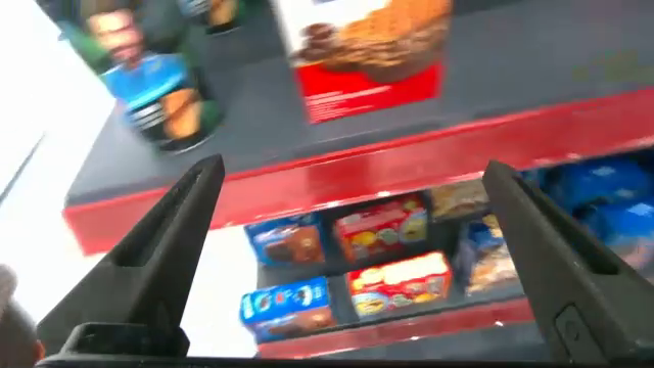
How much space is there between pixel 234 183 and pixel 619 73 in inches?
10.73

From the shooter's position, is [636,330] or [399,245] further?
[399,245]

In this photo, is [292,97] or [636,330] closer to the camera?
[636,330]

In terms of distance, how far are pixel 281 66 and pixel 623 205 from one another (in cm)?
50.9

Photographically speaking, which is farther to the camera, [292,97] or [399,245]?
[399,245]

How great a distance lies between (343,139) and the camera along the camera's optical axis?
229 mm

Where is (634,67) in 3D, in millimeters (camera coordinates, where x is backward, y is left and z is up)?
(-224, -209, 82)

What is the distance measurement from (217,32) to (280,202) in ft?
0.83

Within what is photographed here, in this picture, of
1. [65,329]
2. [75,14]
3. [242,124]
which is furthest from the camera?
[242,124]

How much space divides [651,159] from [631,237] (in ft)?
0.52

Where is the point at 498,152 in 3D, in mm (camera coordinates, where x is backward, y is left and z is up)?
(-229, -118, 24)

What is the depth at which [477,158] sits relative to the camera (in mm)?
230

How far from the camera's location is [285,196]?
0.24m

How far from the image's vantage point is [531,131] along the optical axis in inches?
8.72

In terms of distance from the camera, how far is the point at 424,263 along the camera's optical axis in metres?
0.47

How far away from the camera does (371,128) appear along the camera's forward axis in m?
0.23

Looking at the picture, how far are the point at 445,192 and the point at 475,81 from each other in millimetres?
321

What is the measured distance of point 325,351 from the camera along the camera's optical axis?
0.53 metres

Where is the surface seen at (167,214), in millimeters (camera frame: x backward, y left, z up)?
(-94, 45, -7)

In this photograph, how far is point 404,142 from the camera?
0.730 ft

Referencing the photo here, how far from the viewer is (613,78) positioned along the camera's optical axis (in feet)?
0.73

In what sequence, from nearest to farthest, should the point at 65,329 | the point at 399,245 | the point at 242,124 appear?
the point at 65,329
the point at 242,124
the point at 399,245

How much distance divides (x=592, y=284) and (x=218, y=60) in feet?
1.14
